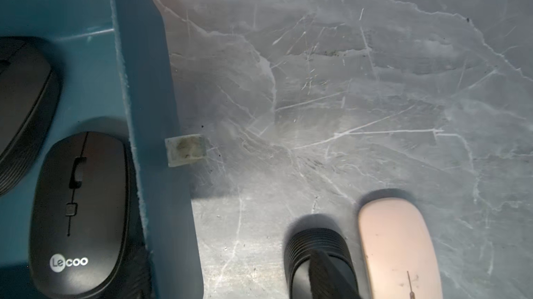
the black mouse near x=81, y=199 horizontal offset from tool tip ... 9.1 cm to the left.
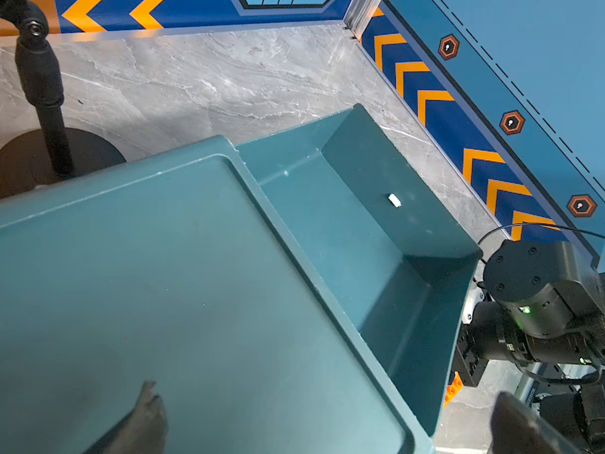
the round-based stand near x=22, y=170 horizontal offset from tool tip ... 29.5 cm to the left.
